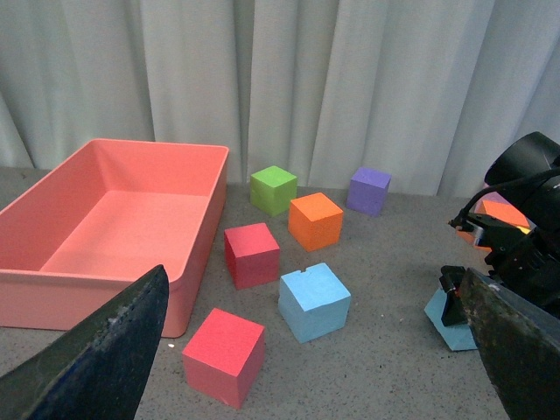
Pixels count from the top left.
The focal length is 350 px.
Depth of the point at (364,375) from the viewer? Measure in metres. That's 0.377 metres.
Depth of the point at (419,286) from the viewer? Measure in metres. That's 0.495 metres.
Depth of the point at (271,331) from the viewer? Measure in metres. That's 0.418 metres.
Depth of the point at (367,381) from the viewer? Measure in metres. That's 0.372 metres.
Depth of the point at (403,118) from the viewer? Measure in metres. That's 0.626 metres.
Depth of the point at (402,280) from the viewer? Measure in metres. That's 0.505 metres.
